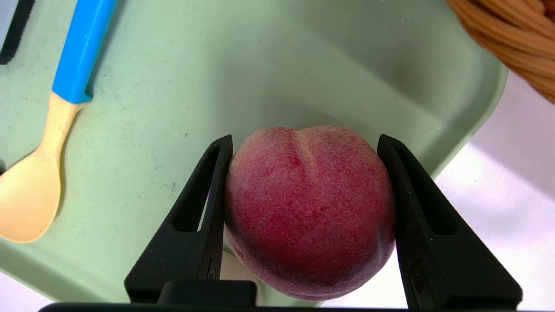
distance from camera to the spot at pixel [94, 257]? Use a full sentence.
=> Measured from the camera, the spot at pixel [94, 257] is 181 mm away.
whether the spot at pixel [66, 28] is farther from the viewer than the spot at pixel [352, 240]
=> yep
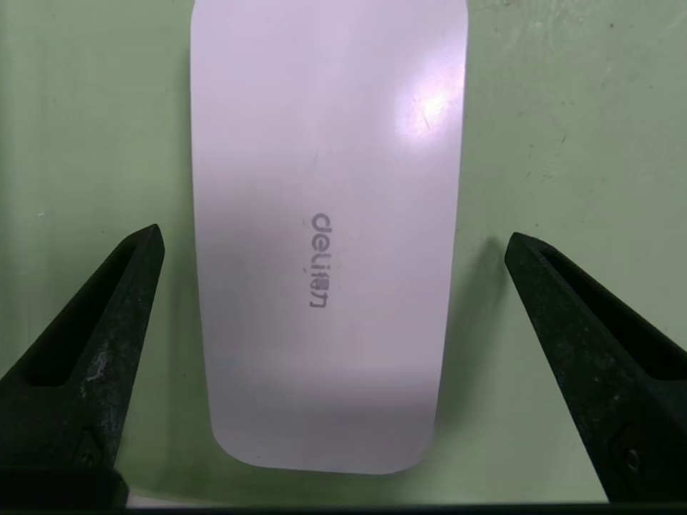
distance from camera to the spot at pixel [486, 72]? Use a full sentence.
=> Measured from the camera, the spot at pixel [486, 72] is 126 mm away.
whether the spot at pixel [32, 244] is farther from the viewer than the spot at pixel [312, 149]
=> yep
